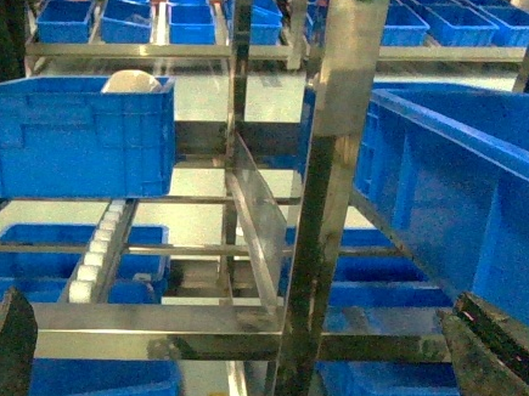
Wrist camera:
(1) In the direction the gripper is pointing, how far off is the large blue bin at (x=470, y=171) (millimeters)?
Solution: ~334 millimetres
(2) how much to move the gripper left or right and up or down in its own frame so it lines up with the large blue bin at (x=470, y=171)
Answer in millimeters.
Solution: 241 millimetres right, 134 millimetres down
